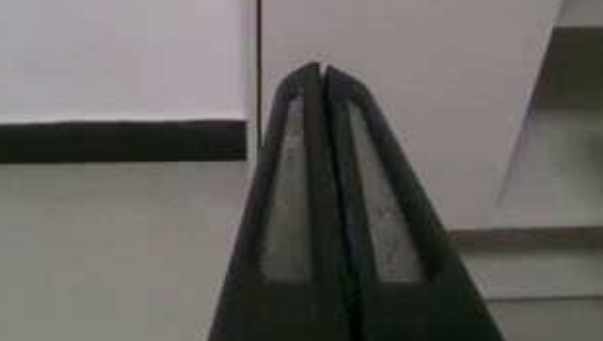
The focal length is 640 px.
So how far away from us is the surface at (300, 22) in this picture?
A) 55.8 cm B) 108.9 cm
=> A
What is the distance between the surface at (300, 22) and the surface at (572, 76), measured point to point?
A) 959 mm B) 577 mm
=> B
